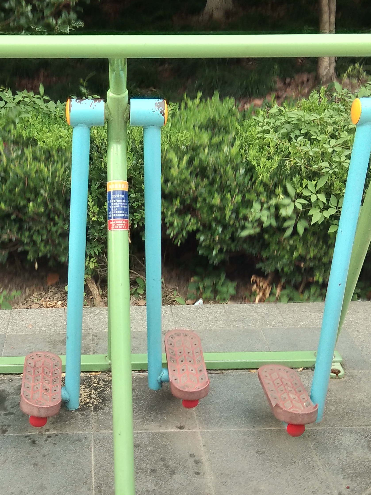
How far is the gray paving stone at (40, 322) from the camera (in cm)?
372.0
